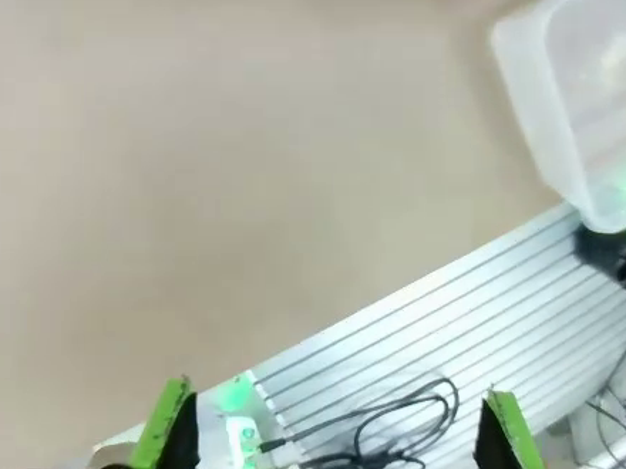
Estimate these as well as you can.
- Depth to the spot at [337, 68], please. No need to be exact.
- Approx. 41cm
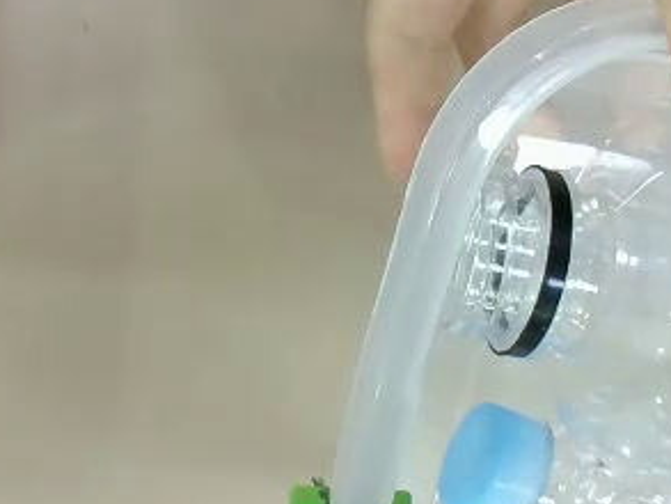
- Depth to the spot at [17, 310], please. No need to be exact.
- Approx. 33cm
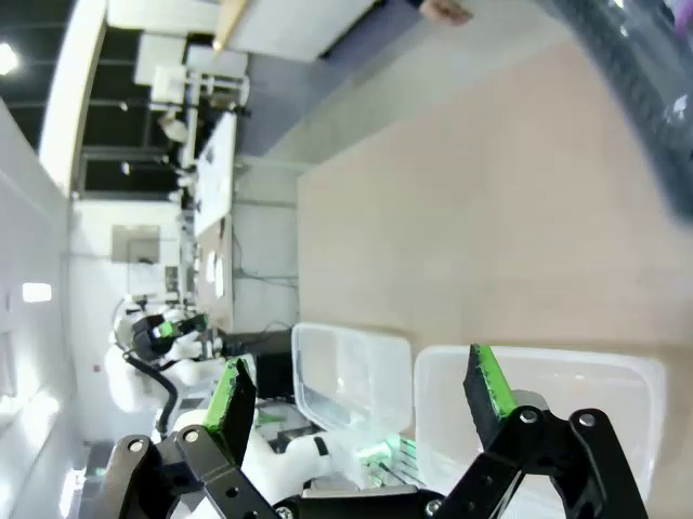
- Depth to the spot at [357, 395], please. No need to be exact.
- Approx. 84cm
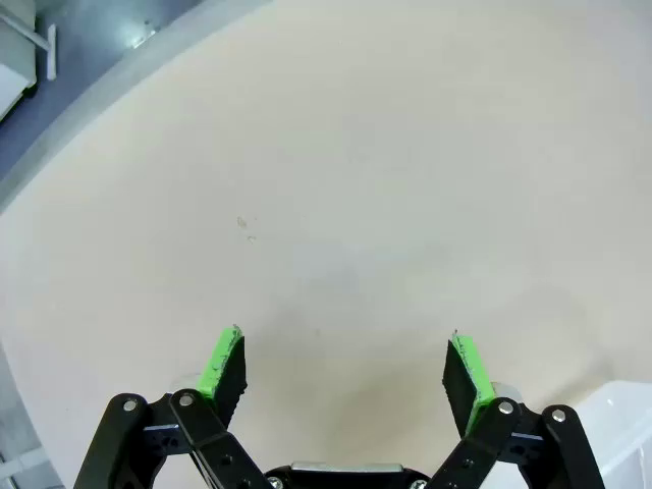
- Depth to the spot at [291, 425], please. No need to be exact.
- Approx. 23cm
